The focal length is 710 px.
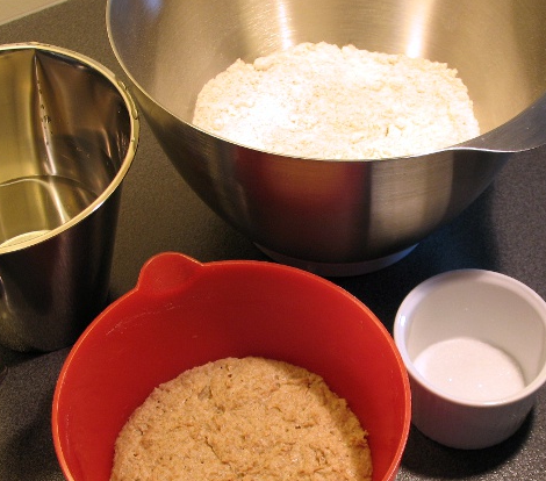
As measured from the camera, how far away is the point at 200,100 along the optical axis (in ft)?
2.68

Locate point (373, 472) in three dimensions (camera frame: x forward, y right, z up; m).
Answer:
(0.56, 0.08, -0.18)

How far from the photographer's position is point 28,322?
2.16 ft

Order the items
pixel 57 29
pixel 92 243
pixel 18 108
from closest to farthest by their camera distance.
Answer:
1. pixel 92 243
2. pixel 18 108
3. pixel 57 29

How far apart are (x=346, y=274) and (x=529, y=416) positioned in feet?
0.72

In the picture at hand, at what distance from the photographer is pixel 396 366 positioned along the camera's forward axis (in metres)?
0.54

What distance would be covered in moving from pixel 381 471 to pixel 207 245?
1.14 ft

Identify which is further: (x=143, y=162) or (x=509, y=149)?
(x=143, y=162)

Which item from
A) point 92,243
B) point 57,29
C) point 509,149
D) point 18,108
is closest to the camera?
point 509,149

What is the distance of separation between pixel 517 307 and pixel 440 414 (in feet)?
0.43

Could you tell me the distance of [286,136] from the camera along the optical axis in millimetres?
735

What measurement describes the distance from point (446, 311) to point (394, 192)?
0.53 feet

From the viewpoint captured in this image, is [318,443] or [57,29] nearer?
[318,443]

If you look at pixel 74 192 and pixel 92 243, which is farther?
pixel 74 192

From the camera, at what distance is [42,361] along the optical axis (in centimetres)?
70

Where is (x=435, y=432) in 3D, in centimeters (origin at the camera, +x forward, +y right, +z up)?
(61, 14, -17)

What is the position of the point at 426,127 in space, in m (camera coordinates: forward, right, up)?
(0.73, 0.15, 0.11)

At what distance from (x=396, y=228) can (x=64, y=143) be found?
1.28ft

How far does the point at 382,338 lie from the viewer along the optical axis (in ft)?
1.82

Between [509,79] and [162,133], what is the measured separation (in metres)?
0.38

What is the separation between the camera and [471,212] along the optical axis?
82cm

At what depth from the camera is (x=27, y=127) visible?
80 cm

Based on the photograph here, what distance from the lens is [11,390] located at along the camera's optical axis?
68 centimetres
